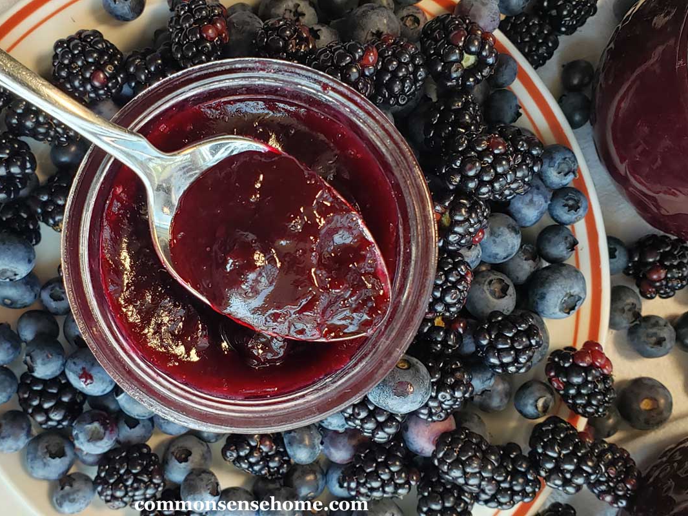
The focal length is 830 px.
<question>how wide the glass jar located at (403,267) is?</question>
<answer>3.3 in.</answer>
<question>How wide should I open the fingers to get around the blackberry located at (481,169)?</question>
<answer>0.8 in.</answer>
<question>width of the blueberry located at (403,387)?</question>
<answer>0.6 in.</answer>
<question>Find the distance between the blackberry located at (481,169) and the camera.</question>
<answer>7.8 in.</answer>
